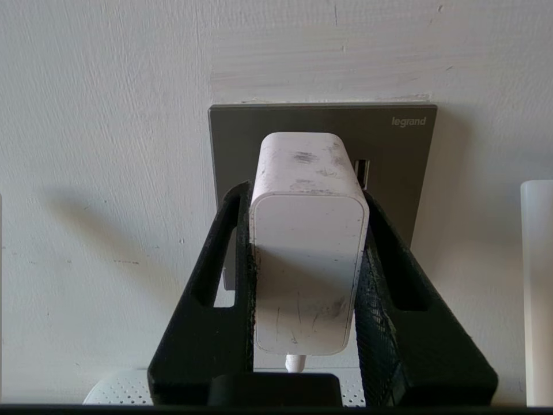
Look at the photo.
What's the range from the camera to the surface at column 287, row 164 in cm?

9.8 cm

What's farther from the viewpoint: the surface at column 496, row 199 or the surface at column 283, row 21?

the surface at column 496, row 199

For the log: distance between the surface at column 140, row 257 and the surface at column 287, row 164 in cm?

11.1 cm

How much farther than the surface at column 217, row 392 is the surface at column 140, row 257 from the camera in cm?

11.8 cm

